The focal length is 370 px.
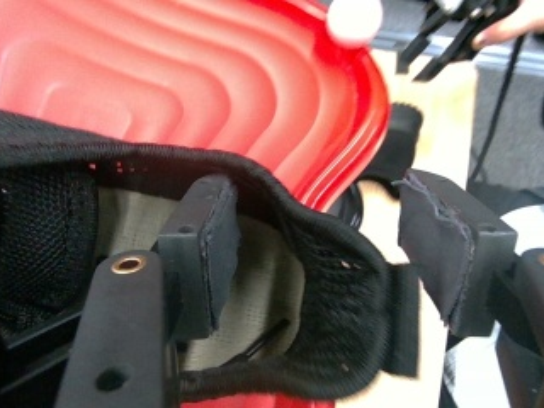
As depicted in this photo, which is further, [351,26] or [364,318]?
[351,26]

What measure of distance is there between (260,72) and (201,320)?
6.81 inches

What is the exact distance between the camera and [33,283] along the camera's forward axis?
14.2 centimetres

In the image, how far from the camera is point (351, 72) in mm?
230

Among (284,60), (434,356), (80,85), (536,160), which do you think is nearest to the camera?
(80,85)

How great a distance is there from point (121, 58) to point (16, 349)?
0.169 metres

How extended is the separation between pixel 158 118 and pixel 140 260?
0.138 m

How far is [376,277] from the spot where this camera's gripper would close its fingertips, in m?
0.037

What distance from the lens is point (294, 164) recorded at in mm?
213

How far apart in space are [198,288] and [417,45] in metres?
0.480

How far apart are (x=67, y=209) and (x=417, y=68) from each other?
0.574 metres

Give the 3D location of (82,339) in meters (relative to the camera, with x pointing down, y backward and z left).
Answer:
(0.020, -0.056, 0.028)

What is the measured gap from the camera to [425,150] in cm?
53.0

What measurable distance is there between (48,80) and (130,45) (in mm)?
45

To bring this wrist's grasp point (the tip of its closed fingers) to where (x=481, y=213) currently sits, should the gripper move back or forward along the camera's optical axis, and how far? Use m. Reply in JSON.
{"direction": "back", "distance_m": 0.028}

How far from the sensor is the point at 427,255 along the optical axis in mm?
96

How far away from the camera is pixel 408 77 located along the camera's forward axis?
56.9 centimetres

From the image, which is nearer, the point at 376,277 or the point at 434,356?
the point at 376,277

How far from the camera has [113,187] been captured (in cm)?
14.8

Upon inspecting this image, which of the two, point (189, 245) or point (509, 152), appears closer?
point (189, 245)

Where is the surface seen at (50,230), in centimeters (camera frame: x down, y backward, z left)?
(0.9, -13.7, 8.0)

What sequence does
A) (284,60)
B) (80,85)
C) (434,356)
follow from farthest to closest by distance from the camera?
(434,356) > (284,60) > (80,85)

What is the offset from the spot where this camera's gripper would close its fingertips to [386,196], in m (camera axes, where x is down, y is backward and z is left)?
(-0.013, -0.408, -0.148)

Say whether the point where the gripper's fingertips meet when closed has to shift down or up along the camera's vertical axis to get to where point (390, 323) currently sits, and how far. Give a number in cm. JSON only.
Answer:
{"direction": "down", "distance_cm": 2.2}

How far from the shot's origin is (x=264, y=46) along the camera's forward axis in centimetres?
22.7

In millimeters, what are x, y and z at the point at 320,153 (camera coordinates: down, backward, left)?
(-30, -216, -29)

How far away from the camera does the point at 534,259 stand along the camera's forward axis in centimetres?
6.9
